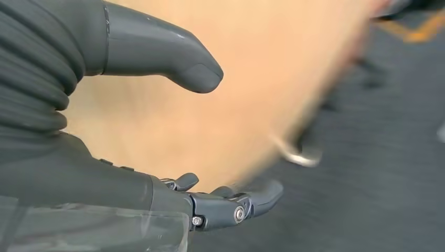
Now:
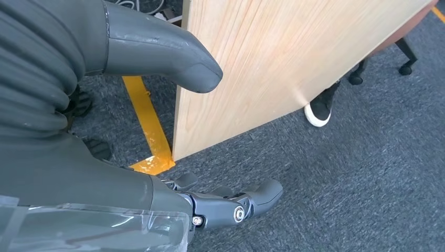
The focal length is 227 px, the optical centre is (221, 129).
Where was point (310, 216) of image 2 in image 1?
out of view
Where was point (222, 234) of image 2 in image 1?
out of view
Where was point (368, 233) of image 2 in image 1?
out of view
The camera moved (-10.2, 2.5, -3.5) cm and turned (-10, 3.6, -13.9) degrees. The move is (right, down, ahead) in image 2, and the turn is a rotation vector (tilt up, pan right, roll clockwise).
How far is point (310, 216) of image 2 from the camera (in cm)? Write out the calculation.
Match in image 1: out of view, so can't triangulate
Depth ≈ 92.1 cm
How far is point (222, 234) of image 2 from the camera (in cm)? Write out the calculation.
Match in image 1: out of view, so can't triangulate
Depth ≈ 81.0 cm
